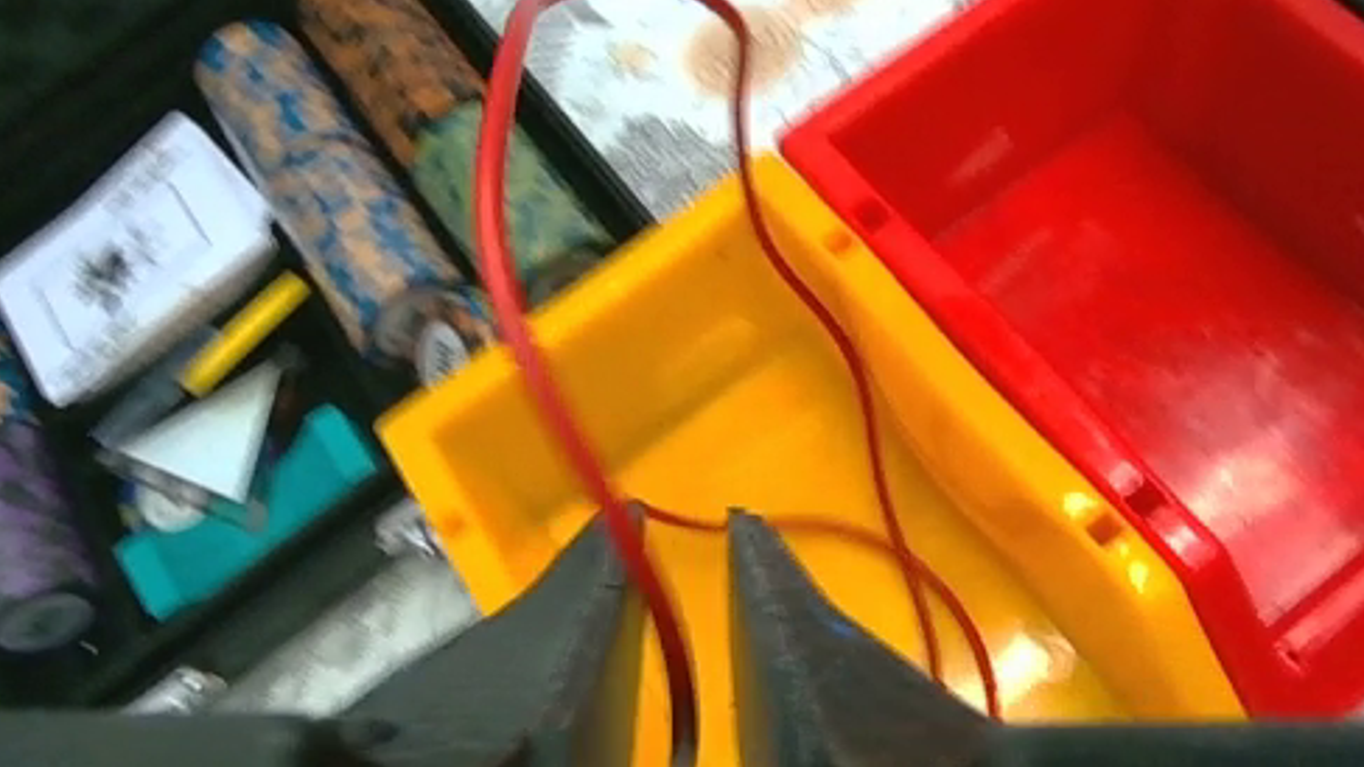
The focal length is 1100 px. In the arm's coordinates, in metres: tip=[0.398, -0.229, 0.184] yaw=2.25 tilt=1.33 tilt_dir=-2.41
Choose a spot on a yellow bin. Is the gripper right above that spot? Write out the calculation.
Yellow bin: pixel (707, 390)
Where the gripper would land: (824, 724)
Gap right in the image: about -0.029 m
Gap up in the image: about 0.096 m
Image right, in the arm's axes = (cos(yaw), sin(yaw)) = (cos(2.25), sin(2.25)) = (-0.628, 0.778)
Image up, in the arm's axes = (-sin(yaw), cos(yaw)) = (-0.778, -0.628)
Move = gap right * image right + gap up * image up = -0.029 * (-0.628, 0.778) + 0.096 * (-0.778, -0.628) = (-0.056, -0.083) m
Goal = tip + move = (0.398, -0.229) + (-0.056, -0.083) = (0.342, -0.312) m
Length of the move = sqrt((-0.056)^2 + (-0.083)^2) = 0.100 m
Lined up (within 0.02 m)? 0.100 >= 0.02, so no
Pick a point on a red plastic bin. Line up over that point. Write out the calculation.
Red plastic bin: pixel (1281, 278)
Where the gripper would land: (824, 724)
Gap right in the image: about 0.135 m
Gap up in the image: about 0.116 m
Image right, in the arm's axes = (cos(yaw), sin(yaw)) = (cos(2.25), sin(2.25)) = (-0.628, 0.778)
Image up, in the arm's axes = (-sin(yaw), cos(yaw)) = (-0.778, -0.628)
Move = gap right * image right + gap up * image up = 0.135 * (-0.628, 0.778) + 0.116 * (-0.778, -0.628) = (-0.175, 0.032) m
Goal = tip + move = (0.398, -0.229) + (-0.175, 0.032) = (0.223, -0.197) m
Length of the move = sqrt((-0.175)^2 + 0.032^2) = 0.178 m
Already lined up (within 0.02 m)? 0.178 >= 0.02, so no
